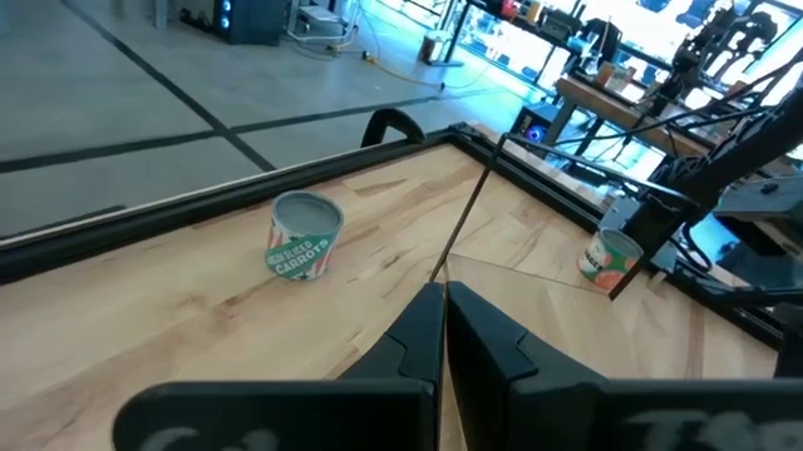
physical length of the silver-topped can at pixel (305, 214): 8 centimeters
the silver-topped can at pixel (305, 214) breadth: 6 centimeters
